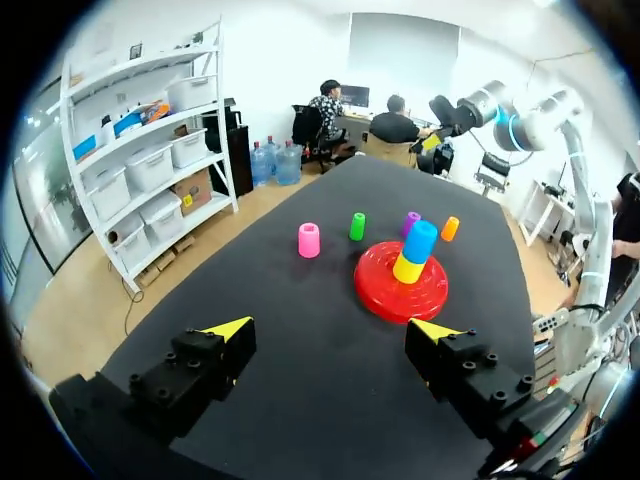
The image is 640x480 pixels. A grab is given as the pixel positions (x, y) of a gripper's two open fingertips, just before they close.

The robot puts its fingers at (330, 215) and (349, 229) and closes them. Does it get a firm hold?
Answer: No

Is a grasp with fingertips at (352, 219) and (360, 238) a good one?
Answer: Yes

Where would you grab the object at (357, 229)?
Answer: [[347, 221], [368, 236]]

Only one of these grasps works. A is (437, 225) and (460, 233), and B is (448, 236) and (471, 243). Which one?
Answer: A

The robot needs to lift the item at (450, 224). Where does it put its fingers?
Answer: [[440, 225], [458, 235]]

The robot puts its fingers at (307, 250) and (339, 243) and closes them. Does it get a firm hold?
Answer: No

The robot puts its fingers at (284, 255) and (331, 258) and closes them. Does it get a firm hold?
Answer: No

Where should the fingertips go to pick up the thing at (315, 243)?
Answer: [[293, 242], [324, 242]]

